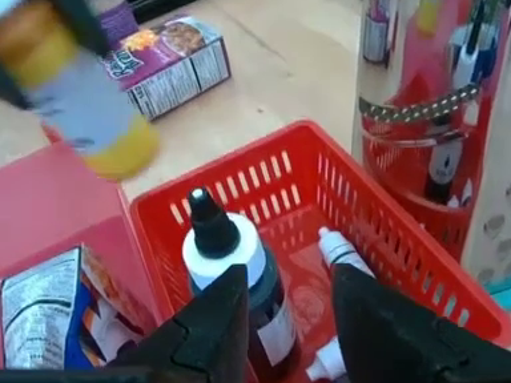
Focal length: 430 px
**Suppose the image is mirrored top-to-bottom; is the white label at 80,103 then positioned higher in it than the small dark bottle at 222,244? Return JSON.**
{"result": "no"}

**If the camera had to dodge the white label at 80,103, which way should it dodge, right or left? Return JSON.**
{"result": "right"}

**Keeping the small dark bottle at 222,244 visible while masking the white label at 80,103, from which side of the image should a card slide in: left or right? Return JSON.**
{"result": "left"}

